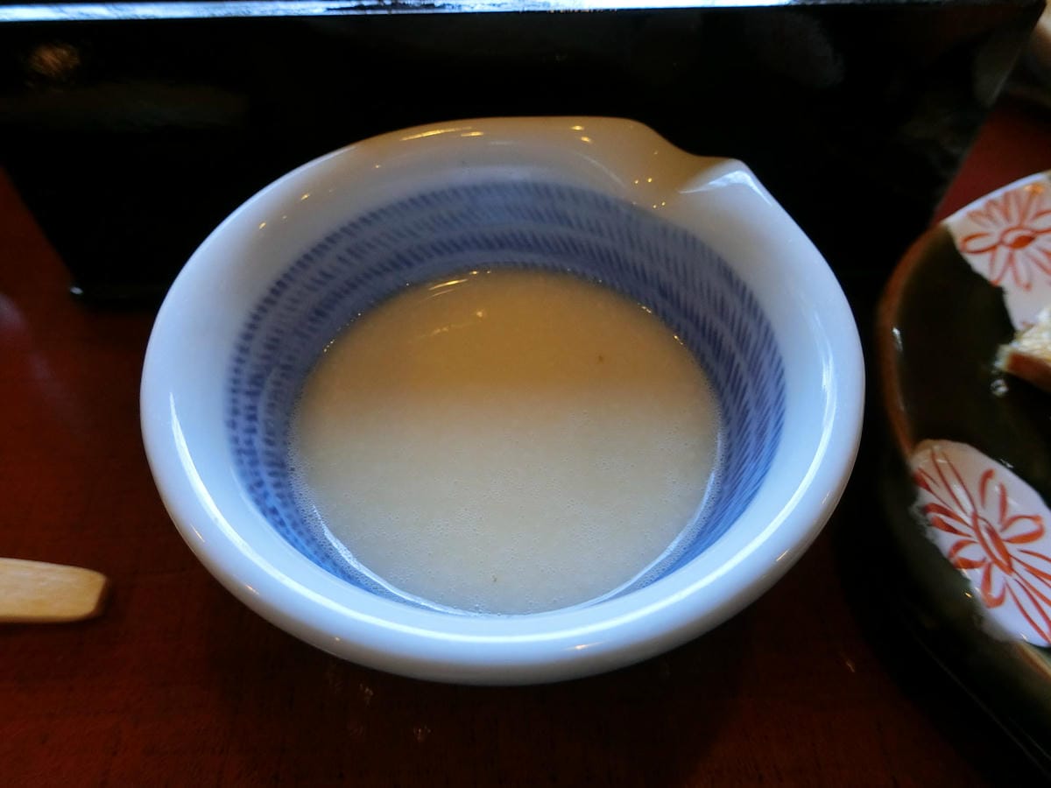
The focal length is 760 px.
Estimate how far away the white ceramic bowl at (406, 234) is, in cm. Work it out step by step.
Opposite edges: (139, 397), (865, 397)
Real size ≈ 15.6 cm
Size in the image = 865 - 139 = 726 px
Depth = focal length * real size / size in the image = 760 * 15.6 / 726 = 16.3 cm
